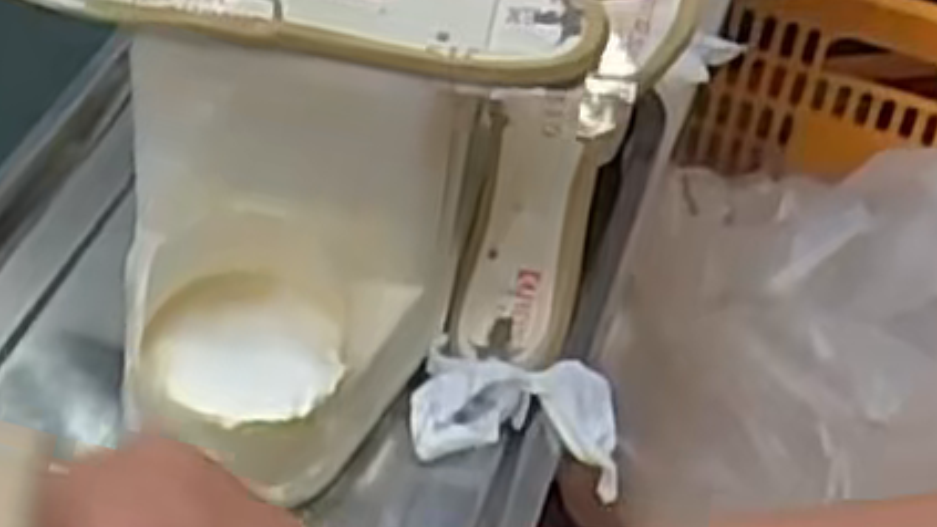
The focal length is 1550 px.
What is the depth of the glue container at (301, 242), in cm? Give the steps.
Edges: (289, 50), (289, 509)
Physical size ≈ 17.6 cm
Size in pixels = 509 - 50 = 459 px
Depth = focal length · physical size / size in pixels = 1550 · 17.6 / 459 = 59.4 cm
